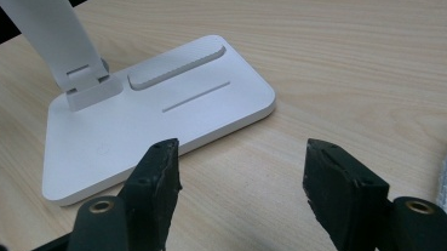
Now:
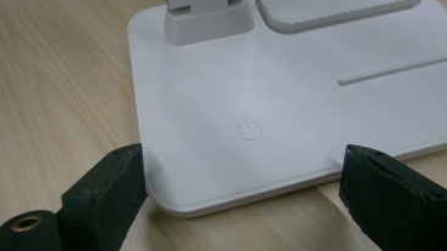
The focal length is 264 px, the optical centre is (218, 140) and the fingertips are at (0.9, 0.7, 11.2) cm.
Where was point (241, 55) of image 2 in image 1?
[112, 107]
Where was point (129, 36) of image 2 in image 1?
[48, 116]
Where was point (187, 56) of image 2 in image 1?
[80, 116]
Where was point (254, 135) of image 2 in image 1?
[106, 151]
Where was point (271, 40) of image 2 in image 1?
[131, 95]
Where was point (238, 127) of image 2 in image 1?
[98, 149]
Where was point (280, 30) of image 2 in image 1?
[137, 89]
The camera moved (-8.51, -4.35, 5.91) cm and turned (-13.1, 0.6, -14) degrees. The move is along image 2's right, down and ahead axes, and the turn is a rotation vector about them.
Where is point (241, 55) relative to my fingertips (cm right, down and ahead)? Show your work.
Same point in image 1: (112, 107)
Lens distortion: small
Corrected for the turn = (112, 107) rotated by (13.1, -0.6, 14) degrees = (121, 15)
Shift in x = 121 - 241 = -120 px
Pixels from centre = 121 - 218 = -97 px
Depth = (focal length × move right - pixels from centre × move ahead) / shift = (264 × (-8.51) - (-97) × 5.91) / (-120) = (-2246.64 - (-573.27)) / (-120) = -1673.37 / (-120) = 13.9 cm
Right of the camera = (x - centre x) × depth / focal length = (241 - 218) × 13.9 / 264 = 1.2 cm
Down from the camera = (y - centre y) × depth / focal length = (55 - 140) × 13.9 / 264 = -4.5 cm
From the fingertips = (right, down, depth) - fingertips = (1.2, -4.5, 13.9) - (0.9, 0.7, 11.2) = (0.3, -5.2, 2.7) cm
Is that point where the fingertips would close? no
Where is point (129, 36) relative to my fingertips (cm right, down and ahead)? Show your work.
Same point in image 1: (48, 116)
Lens distortion: small
Corrected for the turn = (48, 116) rotated by (13.1, -0.6, 14) degrees = (52, 8)
Shift in x = 52 - 129 = -77 px
Pixels from centre = 52 - 218 = -166 px
Depth = (focal length × move right - pixels from centre × move ahead) / shift = (264 × (-8.51) - (-166) × 5.91) / (-77) = (-2246.64 - (-981.06)) / (-77) = -1265.58 / (-77) = 16.4 cm
Right of the camera = (x - centre x) × depth / focal length = (129 - 218) × 16.4 / 264 = -5.5 cm
Down from the camera = (y - centre y) × depth / focal length = (36 - 140) × 16.4 / 264 = -6.5 cm
From the fingertips = (right, down, depth) - fingertips = (-5.5, -6.5, 16.4) - (0.9, 0.7, 11.2) = (-6.4, -7.2, 5.2) cm
Is that point where the fingertips would close? no
